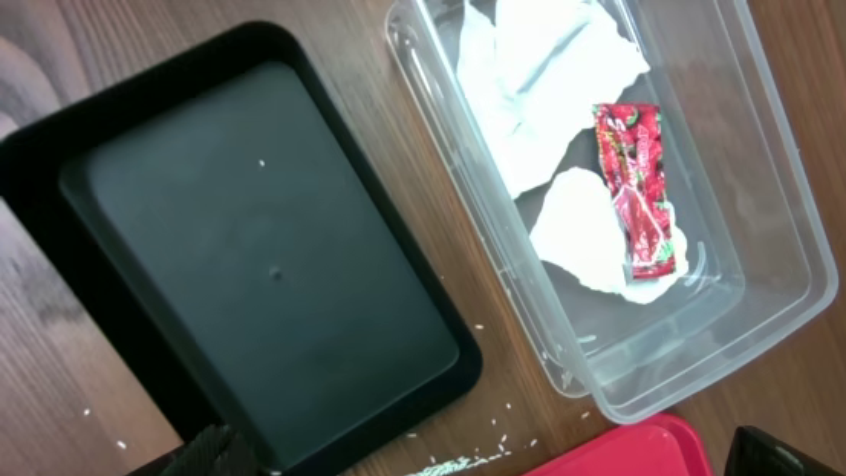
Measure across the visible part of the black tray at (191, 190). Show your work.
Actual size: about 28.3 cm
Edge pixels: (126, 81), (357, 458)
Apparent size = sqrt((357 - 126)^2 + (458 - 81)^2) = 442 px
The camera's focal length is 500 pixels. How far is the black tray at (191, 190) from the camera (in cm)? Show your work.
Depth = focal length * actual size / apparent size = 500 * 28.3 / 442 = 32.0 cm
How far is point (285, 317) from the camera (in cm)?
34.7
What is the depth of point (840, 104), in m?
0.441
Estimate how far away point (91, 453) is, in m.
0.328
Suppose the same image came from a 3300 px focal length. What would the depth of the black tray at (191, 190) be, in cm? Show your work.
Depth = focal length * actual size / apparent size = 3300 * 28.3 / 442 = 211.3 cm
